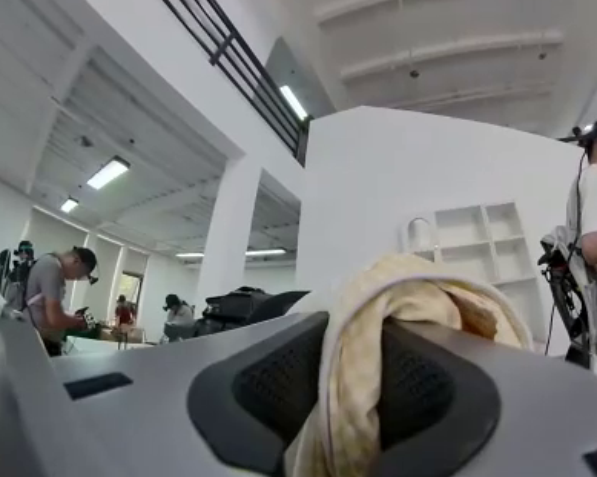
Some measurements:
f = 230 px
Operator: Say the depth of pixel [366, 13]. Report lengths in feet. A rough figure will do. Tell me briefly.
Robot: Estimated at 9 feet.
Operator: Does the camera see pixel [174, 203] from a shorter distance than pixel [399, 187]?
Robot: No.
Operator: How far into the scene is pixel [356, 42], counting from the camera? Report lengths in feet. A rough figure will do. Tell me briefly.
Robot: 11 feet or so.
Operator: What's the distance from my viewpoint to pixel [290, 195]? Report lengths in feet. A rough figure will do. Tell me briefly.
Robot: That's 8 feet.
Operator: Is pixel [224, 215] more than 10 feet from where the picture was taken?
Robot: No.
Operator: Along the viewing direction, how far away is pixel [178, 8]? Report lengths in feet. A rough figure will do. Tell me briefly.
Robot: About 4 feet from the camera.
